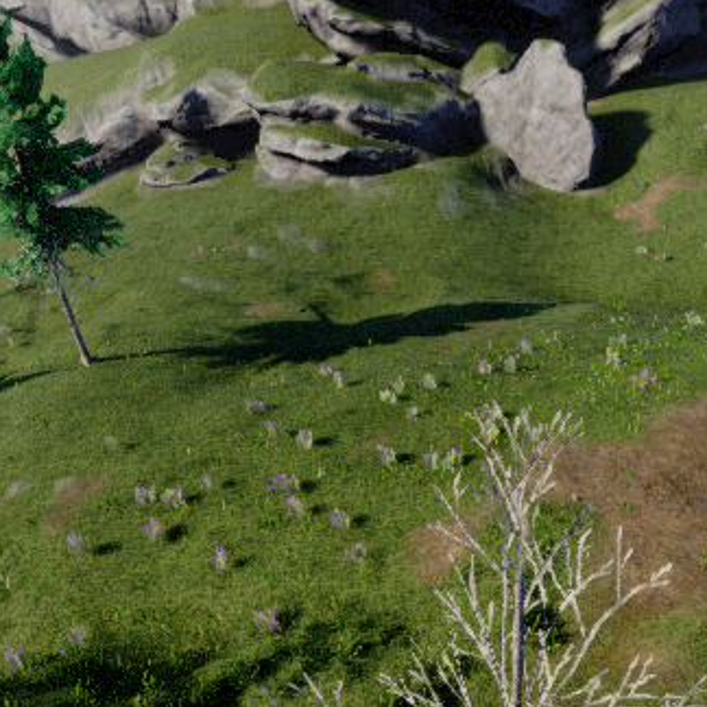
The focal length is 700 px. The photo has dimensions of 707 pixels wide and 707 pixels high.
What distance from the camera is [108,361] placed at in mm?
29152

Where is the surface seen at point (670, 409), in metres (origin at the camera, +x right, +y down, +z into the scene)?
(8.31, 1.56, 18.32)

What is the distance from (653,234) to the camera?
42093 millimetres

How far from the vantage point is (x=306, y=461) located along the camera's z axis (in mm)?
20395

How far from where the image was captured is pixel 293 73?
4847cm

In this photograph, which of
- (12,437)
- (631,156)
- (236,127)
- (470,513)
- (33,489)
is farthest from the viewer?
(236,127)

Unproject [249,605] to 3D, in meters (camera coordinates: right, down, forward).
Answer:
(-2.39, 5.87, 15.51)

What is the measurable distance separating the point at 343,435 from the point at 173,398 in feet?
25.3

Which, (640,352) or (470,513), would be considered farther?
(640,352)

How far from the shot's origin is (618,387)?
68.8 feet

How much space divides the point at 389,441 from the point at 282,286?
58.6 feet

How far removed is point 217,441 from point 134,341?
35.8 feet

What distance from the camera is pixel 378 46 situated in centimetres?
5144

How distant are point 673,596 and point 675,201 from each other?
119ft

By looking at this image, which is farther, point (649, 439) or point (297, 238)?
point (297, 238)

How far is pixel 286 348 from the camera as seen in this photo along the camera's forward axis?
30.8 m

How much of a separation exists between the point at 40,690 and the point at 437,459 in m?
11.3

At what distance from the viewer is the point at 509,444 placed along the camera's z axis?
1924cm

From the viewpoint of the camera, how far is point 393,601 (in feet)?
48.4

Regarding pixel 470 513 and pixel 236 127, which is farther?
pixel 236 127

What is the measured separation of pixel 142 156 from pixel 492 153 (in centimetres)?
2649

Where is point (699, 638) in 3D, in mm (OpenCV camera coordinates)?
(6260, 5196, 12163)

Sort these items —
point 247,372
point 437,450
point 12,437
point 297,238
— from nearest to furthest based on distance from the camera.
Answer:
1. point 437,450
2. point 12,437
3. point 247,372
4. point 297,238
